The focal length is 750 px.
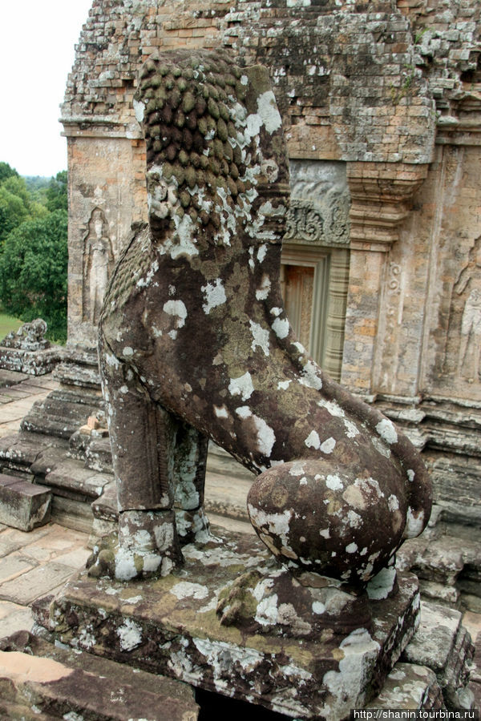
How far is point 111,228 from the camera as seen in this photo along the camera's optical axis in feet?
23.7

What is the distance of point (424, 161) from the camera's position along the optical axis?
17.8 ft

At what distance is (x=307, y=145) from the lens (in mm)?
6043

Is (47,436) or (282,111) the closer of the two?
(282,111)

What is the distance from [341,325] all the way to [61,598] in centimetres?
388

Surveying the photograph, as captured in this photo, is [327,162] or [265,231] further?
[327,162]

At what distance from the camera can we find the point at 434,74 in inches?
218

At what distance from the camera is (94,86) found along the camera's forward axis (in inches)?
275

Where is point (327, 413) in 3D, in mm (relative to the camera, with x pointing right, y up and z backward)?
(331, -203, -2838)

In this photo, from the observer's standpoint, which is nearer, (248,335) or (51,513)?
(248,335)

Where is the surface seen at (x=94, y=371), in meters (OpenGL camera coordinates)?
(-1.43, -0.11, -7.33)

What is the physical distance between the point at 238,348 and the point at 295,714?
4.39 ft

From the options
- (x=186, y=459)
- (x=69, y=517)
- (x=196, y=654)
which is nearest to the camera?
(x=196, y=654)

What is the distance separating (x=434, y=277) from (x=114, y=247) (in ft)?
10.2

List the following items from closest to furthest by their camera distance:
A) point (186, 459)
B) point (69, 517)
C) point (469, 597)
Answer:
point (186, 459), point (469, 597), point (69, 517)

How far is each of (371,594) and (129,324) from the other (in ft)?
4.87

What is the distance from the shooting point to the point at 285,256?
6.55 metres

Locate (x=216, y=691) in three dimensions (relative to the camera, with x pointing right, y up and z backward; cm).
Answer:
(-9, -124, -280)

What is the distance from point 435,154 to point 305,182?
1082 mm

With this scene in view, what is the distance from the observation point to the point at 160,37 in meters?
6.49

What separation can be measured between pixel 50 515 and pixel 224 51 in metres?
4.61

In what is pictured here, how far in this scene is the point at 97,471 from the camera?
21.0 feet

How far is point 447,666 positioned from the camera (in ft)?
10.3
